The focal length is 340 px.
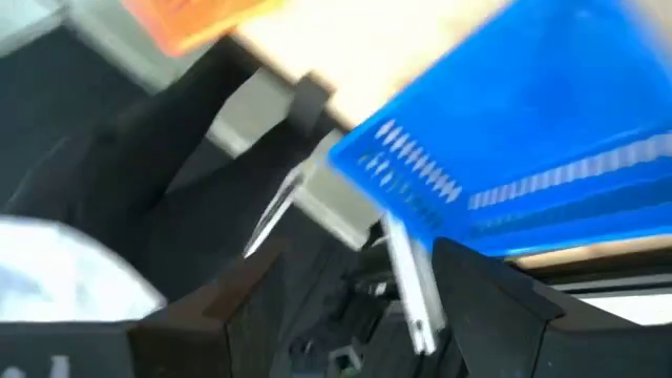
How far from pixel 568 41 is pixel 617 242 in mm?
140

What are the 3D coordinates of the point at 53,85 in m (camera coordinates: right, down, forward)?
(-1.438, -0.543, 1.736)

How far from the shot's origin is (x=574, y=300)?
65mm

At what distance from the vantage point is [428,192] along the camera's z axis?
0.795 feet

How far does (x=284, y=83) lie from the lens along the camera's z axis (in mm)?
270

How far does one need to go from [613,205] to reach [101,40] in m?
2.369

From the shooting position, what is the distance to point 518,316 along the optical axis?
0.066m

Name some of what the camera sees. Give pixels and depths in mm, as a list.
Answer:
- blue basket (525,137): 199 mm

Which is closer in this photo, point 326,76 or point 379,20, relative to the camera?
point 379,20

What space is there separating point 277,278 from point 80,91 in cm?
221.0

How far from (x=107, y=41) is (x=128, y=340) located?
2.364 metres

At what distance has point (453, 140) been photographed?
226mm

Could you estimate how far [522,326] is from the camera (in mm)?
65

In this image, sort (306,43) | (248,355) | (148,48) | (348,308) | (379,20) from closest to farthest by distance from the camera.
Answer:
(248,355) < (379,20) < (306,43) < (348,308) < (148,48)

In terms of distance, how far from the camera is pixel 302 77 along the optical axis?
24.8 cm

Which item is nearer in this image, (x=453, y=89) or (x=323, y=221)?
(x=453, y=89)

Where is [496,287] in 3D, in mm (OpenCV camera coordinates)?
(35, 21, 72)

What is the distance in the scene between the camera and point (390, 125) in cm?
23.4
